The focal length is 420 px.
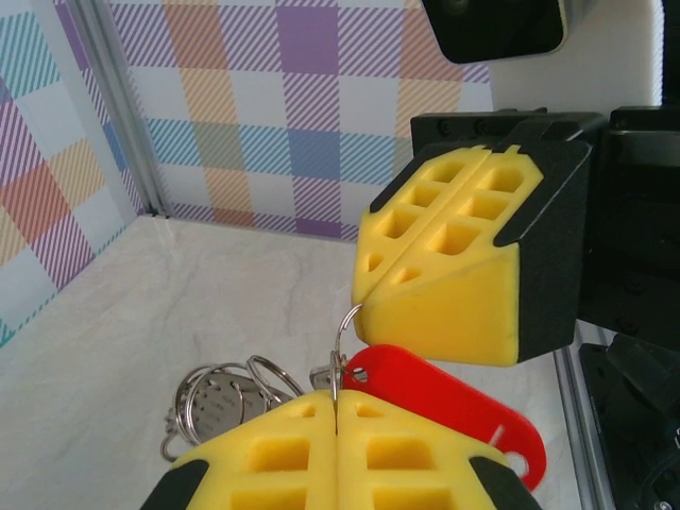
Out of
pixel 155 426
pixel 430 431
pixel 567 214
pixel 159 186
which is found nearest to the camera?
pixel 430 431

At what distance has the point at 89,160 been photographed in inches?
26.81

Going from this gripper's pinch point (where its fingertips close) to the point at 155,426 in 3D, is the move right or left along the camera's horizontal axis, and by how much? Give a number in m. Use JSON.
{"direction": "left", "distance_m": 0.199}

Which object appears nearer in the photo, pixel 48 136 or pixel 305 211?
pixel 48 136

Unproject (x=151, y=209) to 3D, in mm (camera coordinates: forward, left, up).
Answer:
(832, 365, 93)

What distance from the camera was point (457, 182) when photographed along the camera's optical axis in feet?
0.385

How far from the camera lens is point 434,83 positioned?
58.2 cm

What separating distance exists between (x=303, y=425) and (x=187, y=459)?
0.066 ft

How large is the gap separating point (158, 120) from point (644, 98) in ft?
2.478

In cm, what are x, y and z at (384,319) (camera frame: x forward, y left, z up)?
(10.1, -1.2, -1.5)

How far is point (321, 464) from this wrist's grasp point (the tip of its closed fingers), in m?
0.031

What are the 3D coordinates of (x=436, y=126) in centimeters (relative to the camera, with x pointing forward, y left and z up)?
(15.7, -3.9, 4.9)

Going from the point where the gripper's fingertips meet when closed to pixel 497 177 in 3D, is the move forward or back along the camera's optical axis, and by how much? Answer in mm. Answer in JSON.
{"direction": "forward", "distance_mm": 22}

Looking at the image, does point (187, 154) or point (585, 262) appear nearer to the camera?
point (585, 262)

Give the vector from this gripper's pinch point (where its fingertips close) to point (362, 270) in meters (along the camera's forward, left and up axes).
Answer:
(0.017, -0.007, 0.032)

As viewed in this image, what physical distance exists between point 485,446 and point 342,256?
611 mm

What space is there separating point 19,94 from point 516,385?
73.8 cm

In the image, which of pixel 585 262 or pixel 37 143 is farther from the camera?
pixel 37 143

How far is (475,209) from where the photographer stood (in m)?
0.110

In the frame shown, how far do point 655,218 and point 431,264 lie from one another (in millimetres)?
71

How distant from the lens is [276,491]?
0.192ft

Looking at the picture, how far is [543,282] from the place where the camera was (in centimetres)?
10.3

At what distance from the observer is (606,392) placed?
1.483 feet

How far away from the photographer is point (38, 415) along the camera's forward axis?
472 millimetres

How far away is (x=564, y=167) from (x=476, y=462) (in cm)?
7.5

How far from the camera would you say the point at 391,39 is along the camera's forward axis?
22.10 inches

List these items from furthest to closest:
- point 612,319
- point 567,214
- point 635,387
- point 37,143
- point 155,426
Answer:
point 37,143 → point 155,426 → point 635,387 → point 612,319 → point 567,214
